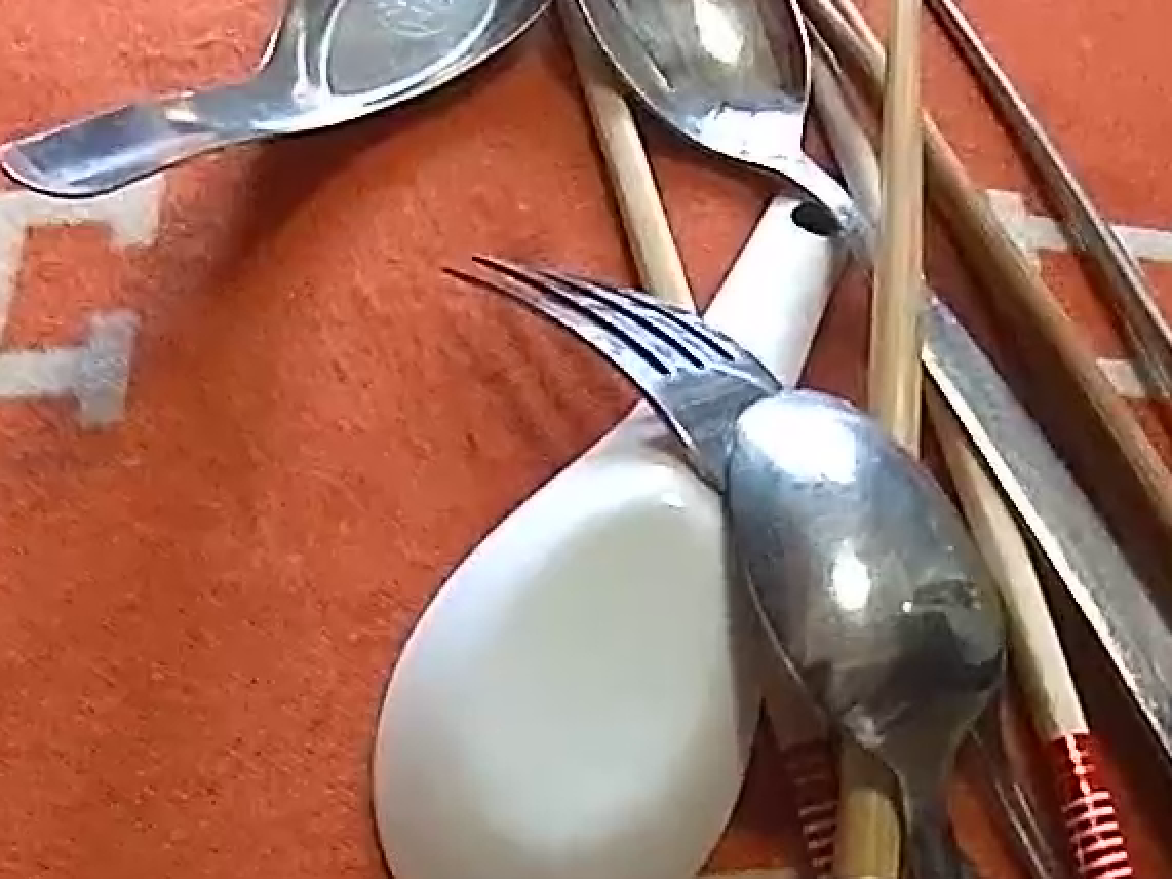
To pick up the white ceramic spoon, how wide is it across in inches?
1.9

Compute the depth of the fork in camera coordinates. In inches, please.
5.7

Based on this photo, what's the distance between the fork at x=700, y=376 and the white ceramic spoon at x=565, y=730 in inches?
1.7

